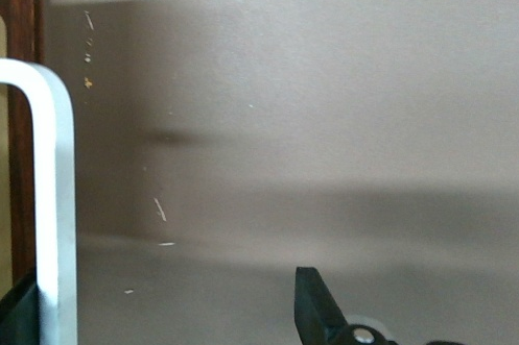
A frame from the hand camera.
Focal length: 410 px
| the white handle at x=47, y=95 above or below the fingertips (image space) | above |
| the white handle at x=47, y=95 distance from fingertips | 3.5 in |
